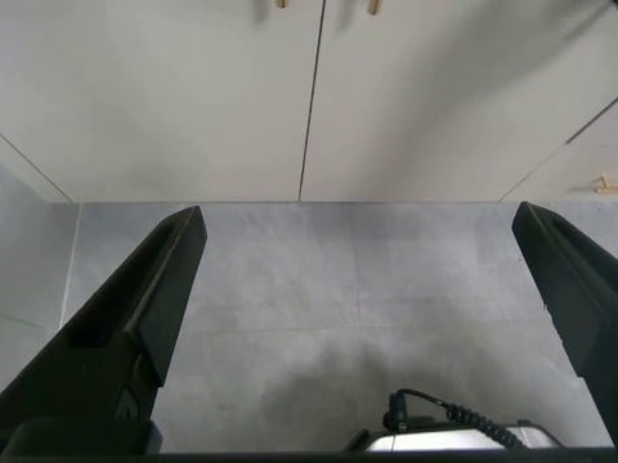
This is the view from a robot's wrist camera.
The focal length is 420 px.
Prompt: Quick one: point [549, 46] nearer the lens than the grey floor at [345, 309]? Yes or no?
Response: yes

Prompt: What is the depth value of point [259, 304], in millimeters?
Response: The distance from the camera to point [259, 304] is 833 millimeters.

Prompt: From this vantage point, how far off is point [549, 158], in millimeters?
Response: Point [549, 158] appears at a camera distance of 668 millimeters.

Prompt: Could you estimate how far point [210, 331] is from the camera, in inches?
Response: From where the picture was taken, point [210, 331] is about 31.8 inches away.

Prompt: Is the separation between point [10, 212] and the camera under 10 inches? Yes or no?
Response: no

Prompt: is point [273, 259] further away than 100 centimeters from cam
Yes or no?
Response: no

